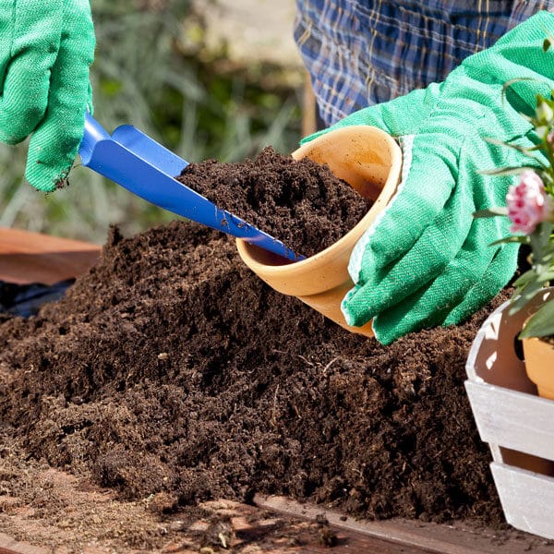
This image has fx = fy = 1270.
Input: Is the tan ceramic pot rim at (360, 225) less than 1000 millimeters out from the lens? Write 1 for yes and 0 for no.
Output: 1
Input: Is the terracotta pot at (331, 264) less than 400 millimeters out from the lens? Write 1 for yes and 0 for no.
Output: 0
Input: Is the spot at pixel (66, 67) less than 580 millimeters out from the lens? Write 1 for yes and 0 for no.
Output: 0
